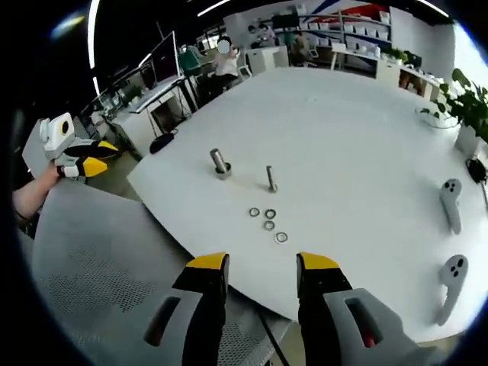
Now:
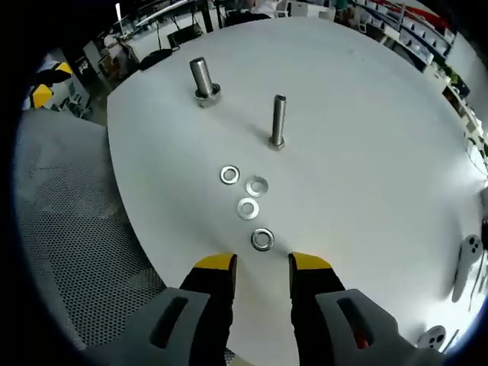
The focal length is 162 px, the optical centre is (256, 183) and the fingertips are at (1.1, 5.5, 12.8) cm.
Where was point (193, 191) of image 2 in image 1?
[236, 229]
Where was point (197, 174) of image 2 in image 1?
[235, 219]
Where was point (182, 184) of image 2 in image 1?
[228, 227]
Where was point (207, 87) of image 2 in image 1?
[223, 166]
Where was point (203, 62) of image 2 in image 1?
[218, 152]
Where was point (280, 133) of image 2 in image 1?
[274, 183]
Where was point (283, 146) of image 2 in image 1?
[277, 189]
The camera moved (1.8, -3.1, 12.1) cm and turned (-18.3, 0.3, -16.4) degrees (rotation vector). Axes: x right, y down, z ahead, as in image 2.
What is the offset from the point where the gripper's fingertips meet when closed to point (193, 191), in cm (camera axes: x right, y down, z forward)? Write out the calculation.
Match in image 1: (236, 229)
Lens distortion: small
Corrected for the turn = (236, 229) rotated by (18.3, -0.3, 16.4) degrees = (231, 169)
Disparity in x = 231 - 193 = 38 px
Pixels from centre = 231 - 256 = -25 px
Depth = (focal length * move right - pixels from centre * move ahead) / disparity = (162 * 1.8 - (-25) * 12.1) / 38 = (291.6 - (-302.5)) / 38 = 594.1 / 38 = 15.6 cm
Right of the camera ~ -6.4 cm
Down from the camera ~ 0.8 cm
From the fingertips = (right, down, depth) - fingertips = (-6.4, 0.8, 15.6) - (1.1, 5.5, 12.8) = (-7.5, -4.7, 2.8) cm
Would closing now pinch that exact spot? no
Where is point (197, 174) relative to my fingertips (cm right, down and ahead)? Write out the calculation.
Match in image 1: (235, 219)
Lens distortion: small
Corrected for the turn = (235, 219) rotated by (18.3, -0.3, 16.4) degrees = (233, 160)
Disparity in x = 233 - 197 = 36 px
Pixels from centre = 233 - 256 = -23 px
Depth = (focal length * move right - pixels from centre * move ahead) / disparity = (162 * 1.8 - (-23) * 12.1) / 36 = (291.6 - (-278.3)) / 36 = 569.9 / 36 = 15.8 cm
Right of the camera ~ -6.1 cm
Down from the camera ~ -0.9 cm
From the fingertips = (right, down, depth) - fingertips = (-6.1, -0.9, 15.8) - (1.1, 5.5, 12.8) = (-7.2, -6.4, 3.0) cm
Would closing now pinch that exact spot? no
